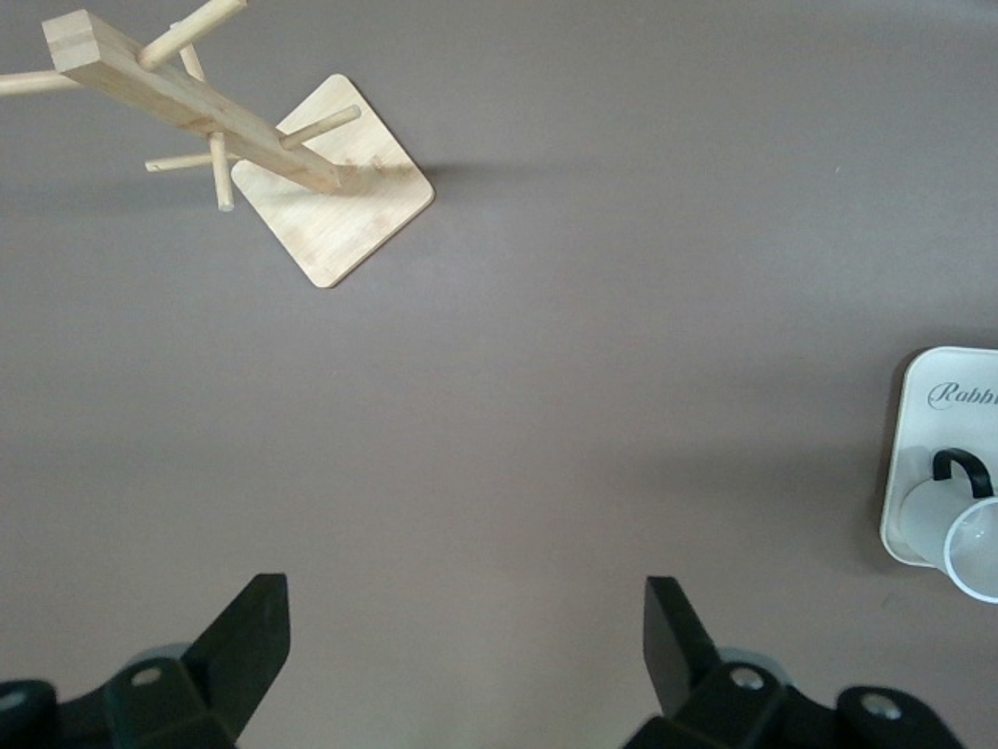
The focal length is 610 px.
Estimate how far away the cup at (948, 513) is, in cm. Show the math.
Actual size ≈ 11.7 cm
Endpoints: (948, 448), (948, 576)
Size in pixels = 576 - 448 = 128 px
Depth = focal length × actual size / size in pixels = 610 × 11.7 / 128 = 55.8 cm
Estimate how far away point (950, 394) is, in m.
0.587
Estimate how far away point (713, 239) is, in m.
0.598
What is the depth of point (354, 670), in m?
0.689
